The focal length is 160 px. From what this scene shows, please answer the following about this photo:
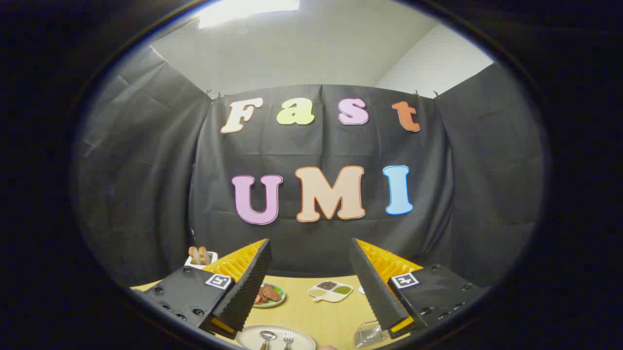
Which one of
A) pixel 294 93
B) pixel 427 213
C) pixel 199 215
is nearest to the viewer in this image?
pixel 427 213

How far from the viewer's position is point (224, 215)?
797 millimetres

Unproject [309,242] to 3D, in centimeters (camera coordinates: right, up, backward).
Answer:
(-2.6, -36.2, -76.9)

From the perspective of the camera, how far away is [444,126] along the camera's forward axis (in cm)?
77.1

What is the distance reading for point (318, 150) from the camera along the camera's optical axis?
2.783 ft

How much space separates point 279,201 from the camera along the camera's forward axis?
810 millimetres

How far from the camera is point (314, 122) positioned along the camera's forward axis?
34.69 inches

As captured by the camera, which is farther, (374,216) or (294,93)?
(294,93)

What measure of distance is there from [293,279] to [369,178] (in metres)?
0.72

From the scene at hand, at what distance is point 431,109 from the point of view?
81.7 centimetres

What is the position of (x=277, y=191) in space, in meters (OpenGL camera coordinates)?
(-0.191, -0.060, -0.819)

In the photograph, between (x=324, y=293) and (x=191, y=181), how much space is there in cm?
104.9

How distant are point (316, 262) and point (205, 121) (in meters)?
1.30

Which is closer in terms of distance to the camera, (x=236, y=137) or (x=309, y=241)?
(x=309, y=241)

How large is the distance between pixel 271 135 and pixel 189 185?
65.9 cm

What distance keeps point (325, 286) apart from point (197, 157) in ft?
3.67

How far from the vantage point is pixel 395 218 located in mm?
757

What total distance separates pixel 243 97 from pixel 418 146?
126.7cm

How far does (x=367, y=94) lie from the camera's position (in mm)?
911

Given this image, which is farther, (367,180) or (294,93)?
(294,93)

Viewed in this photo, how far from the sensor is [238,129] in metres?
0.89

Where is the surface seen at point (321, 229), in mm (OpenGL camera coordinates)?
(37, -283, -778)

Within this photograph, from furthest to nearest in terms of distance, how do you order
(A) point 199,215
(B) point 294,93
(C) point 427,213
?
(B) point 294,93, (A) point 199,215, (C) point 427,213
